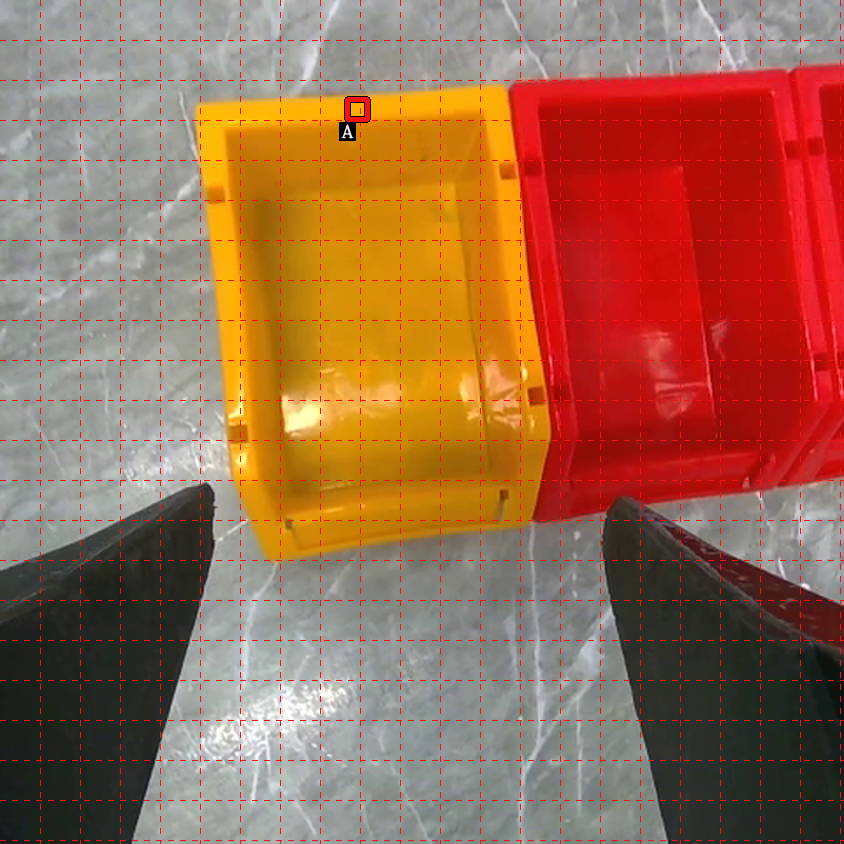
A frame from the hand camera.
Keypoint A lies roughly eighteen centimetres from the fingertips.
